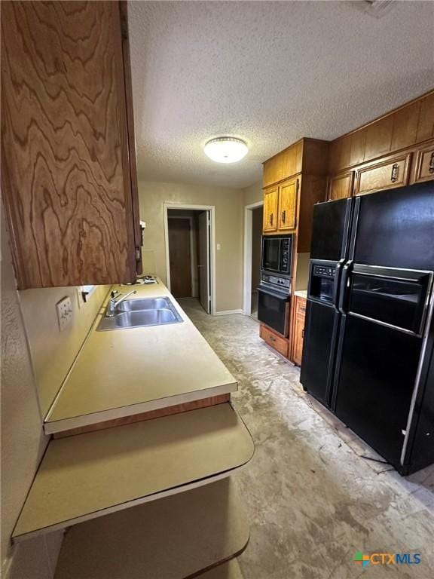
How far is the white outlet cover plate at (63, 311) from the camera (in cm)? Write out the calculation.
Edges: (63, 297), (68, 327)
True size ≈ 13.6 cm
Size in the image = sqrt((68 - 63)^2 + (327 - 297)^2) = 30 px
Focal length ≈ 230 px
Distance from the camera = focal length * true size / size in the image = 230 * 13.6 / 30 = 104.3 cm
